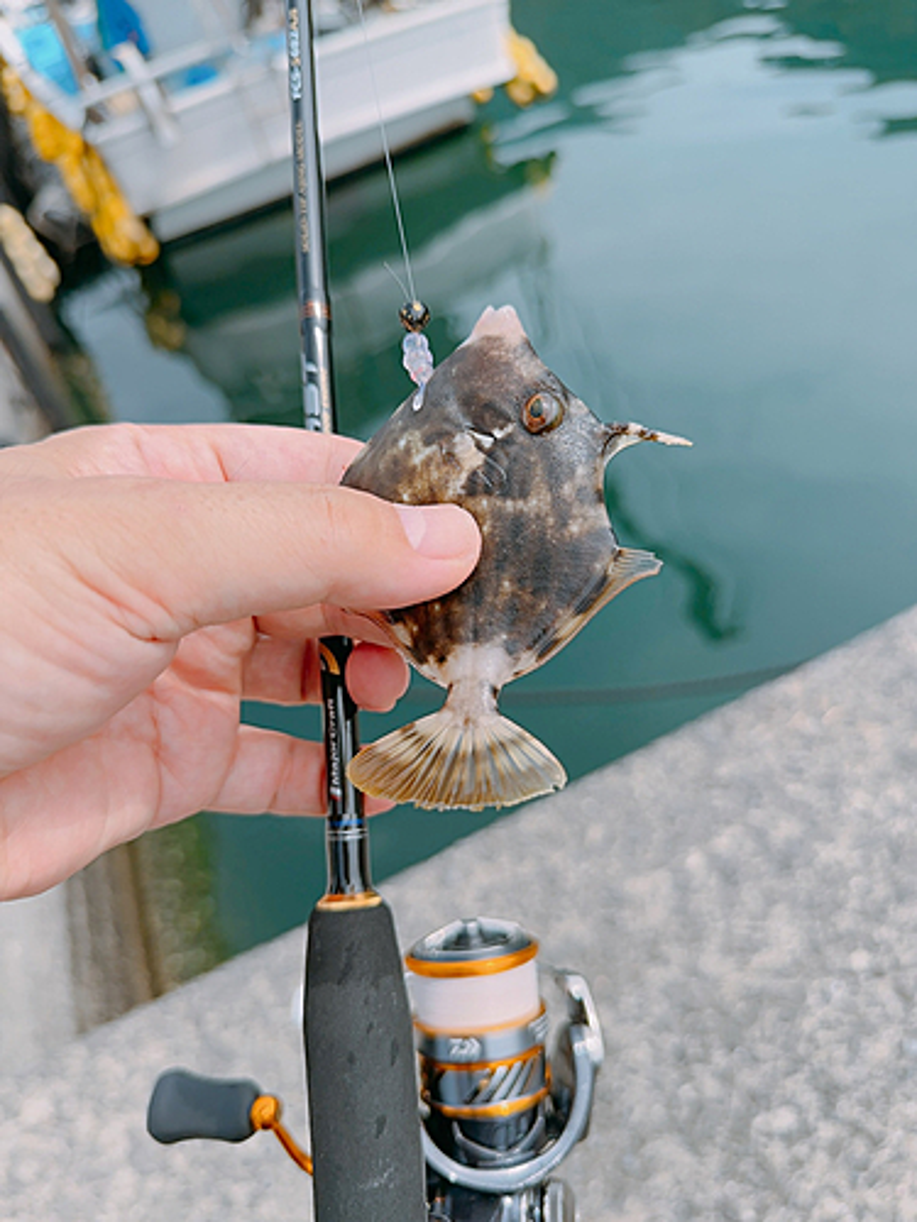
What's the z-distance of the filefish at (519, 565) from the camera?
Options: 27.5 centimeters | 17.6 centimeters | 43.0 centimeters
27.5 centimeters

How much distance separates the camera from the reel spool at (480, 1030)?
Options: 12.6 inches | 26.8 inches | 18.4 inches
12.6 inches

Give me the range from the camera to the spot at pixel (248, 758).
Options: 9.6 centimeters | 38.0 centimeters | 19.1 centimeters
38.0 centimeters

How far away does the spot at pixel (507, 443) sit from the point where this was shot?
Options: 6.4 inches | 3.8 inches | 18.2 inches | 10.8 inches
10.8 inches

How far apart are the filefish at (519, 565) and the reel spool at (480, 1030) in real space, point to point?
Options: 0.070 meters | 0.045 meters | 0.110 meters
0.110 meters

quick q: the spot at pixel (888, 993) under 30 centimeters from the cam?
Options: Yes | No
No

